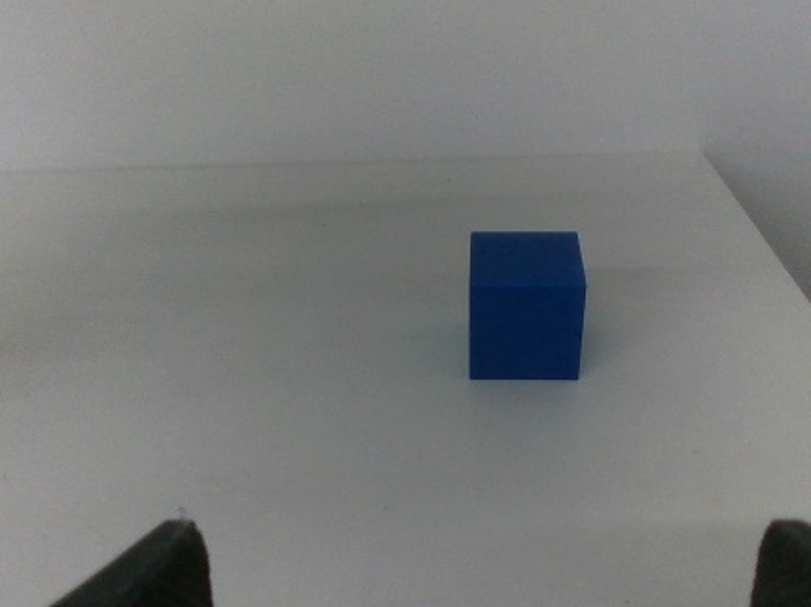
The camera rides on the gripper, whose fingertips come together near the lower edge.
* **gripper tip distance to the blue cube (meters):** 0.259
